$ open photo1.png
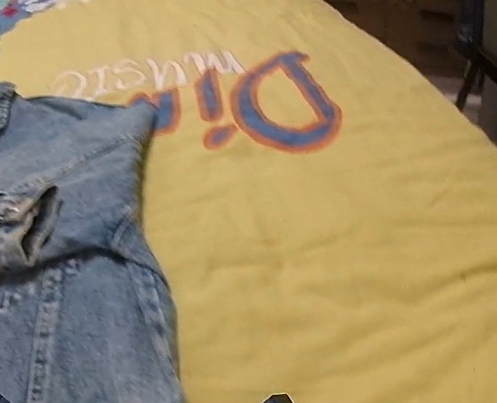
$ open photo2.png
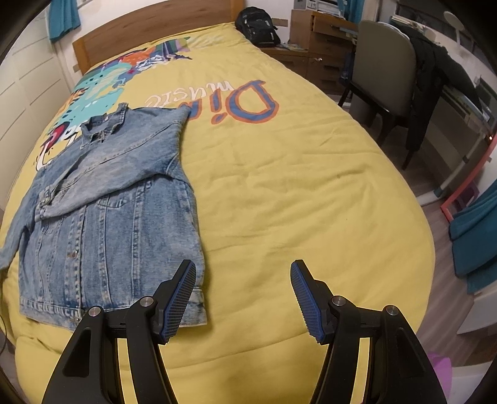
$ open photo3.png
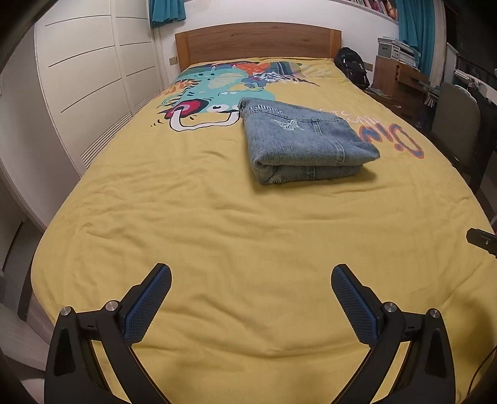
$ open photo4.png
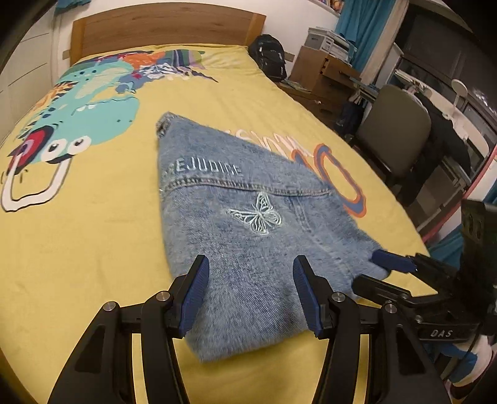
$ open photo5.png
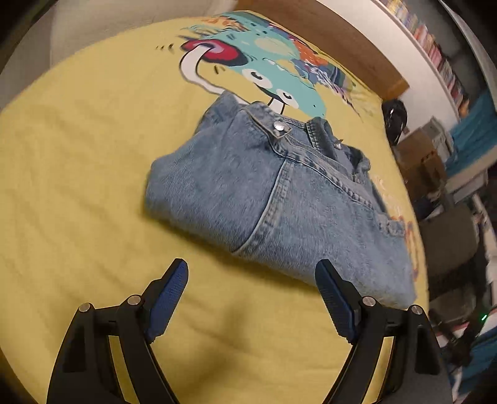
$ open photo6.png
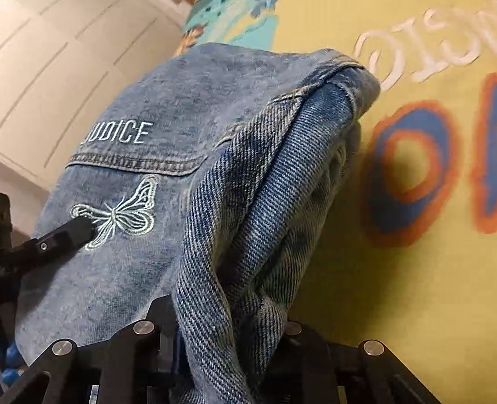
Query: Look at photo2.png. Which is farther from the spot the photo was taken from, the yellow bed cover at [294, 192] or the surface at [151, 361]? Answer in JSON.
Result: {"answer": "yellow bed cover at [294, 192]"}
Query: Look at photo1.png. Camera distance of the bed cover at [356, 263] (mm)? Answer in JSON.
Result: {"answer_mm": 329}
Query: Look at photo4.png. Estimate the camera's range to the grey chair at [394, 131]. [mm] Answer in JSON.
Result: {"answer_mm": 759}
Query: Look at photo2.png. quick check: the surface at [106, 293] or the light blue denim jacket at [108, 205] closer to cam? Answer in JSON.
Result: {"answer": "surface at [106, 293]"}
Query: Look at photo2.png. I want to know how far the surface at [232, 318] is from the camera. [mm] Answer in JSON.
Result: {"answer_mm": 208}
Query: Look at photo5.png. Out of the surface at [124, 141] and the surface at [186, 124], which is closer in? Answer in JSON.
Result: {"answer": "surface at [124, 141]"}
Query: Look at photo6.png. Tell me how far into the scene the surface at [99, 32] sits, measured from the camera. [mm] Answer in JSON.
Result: {"answer_mm": 1160}
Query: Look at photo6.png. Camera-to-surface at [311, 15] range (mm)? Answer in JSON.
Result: {"answer_mm": 380}
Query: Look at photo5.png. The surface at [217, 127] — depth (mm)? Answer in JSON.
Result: {"answer_mm": 228}
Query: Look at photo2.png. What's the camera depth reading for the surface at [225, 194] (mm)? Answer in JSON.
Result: {"answer_mm": 284}
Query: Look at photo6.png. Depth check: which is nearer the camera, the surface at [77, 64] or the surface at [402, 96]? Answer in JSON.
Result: {"answer": "surface at [402, 96]"}
